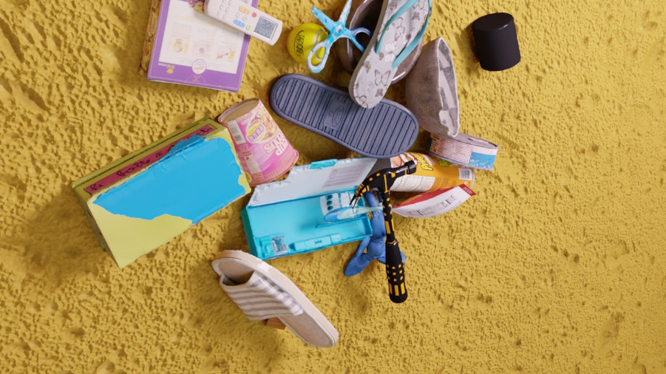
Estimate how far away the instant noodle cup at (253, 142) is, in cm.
103.2
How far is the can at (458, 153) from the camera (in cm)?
126.7
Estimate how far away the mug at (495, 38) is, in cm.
130.2
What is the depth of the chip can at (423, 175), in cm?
126.0
